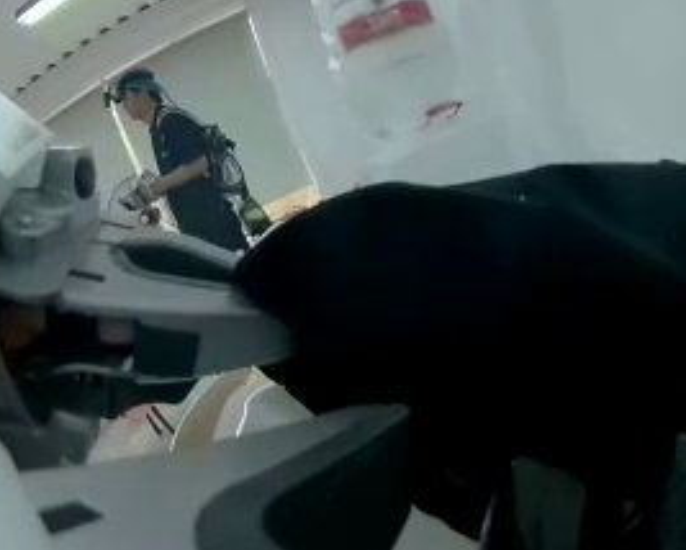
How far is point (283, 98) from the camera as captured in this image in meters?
3.791

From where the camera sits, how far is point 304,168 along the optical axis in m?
4.075

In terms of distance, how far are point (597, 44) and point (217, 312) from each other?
61.2 cm

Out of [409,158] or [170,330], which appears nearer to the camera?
[170,330]

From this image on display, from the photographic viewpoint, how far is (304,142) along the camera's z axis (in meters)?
3.899

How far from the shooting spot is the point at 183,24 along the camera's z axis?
3650 millimetres

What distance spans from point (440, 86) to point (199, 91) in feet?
12.609

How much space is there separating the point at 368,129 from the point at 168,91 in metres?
3.887

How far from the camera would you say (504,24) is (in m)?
0.704

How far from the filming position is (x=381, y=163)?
75.8 cm

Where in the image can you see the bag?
(666, 299)

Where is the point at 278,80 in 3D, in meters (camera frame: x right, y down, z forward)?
(-0.730, -1.837, 3.740)

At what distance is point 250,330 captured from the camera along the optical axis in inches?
6.29

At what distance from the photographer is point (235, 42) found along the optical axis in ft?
12.150

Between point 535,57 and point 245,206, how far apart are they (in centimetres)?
186.7

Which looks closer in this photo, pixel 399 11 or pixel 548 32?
pixel 548 32

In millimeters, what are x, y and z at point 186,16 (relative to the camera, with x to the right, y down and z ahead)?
(-1764, -2415, 3618)

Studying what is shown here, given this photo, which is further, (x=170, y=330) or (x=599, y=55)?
(x=599, y=55)
